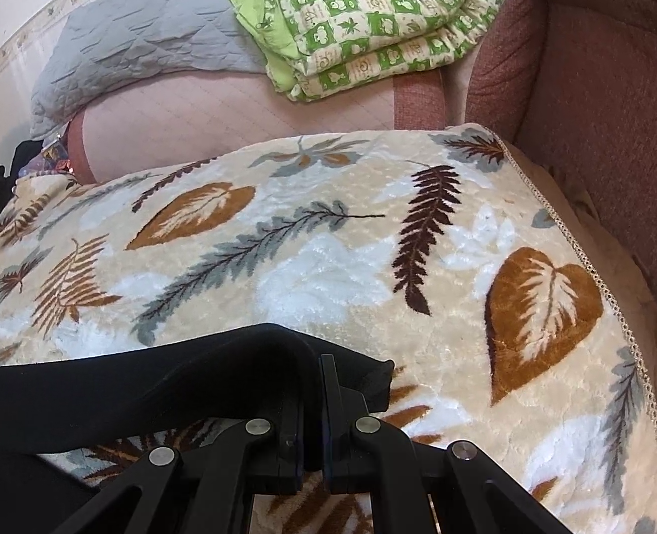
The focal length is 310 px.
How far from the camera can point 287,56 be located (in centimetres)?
36.6

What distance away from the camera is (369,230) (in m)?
0.28

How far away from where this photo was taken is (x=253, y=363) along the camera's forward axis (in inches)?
5.33

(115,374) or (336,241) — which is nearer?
(115,374)

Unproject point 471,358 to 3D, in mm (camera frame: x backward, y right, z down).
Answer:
(-183, 96, 59)

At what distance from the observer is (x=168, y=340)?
0.21 metres

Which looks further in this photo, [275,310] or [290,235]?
[290,235]

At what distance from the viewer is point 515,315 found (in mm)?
204

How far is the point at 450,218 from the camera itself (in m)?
0.29

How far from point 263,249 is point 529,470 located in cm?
26.3

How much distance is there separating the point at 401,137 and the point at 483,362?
364mm

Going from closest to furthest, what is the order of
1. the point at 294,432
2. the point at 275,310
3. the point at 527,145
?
the point at 294,432
the point at 275,310
the point at 527,145

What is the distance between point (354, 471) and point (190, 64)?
1.895ft

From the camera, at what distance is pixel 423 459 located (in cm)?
6.9

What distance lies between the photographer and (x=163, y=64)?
400 millimetres

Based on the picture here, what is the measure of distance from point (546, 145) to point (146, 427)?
0.62m

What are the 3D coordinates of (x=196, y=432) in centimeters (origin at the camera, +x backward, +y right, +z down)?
(-15.4, -7.7, 9.8)

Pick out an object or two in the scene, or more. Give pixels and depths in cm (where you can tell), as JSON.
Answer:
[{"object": "reddish-brown sofa", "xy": [603, 96]}, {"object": "leaf blanket", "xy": [326, 272], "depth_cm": 23.5}, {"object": "folded green patterned blanket", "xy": [382, 30], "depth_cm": 33.3}, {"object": "grey quilt", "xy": [141, 56], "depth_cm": 37.8}]
